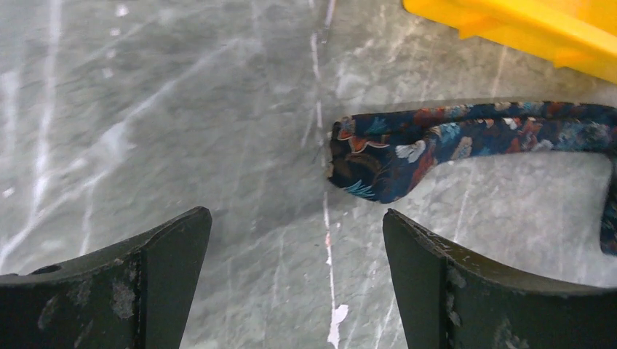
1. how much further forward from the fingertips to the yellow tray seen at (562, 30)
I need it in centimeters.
12 cm
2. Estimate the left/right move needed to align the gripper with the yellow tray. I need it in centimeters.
right: 16 cm
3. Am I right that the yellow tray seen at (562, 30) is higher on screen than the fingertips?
yes
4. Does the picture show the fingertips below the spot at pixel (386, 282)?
no
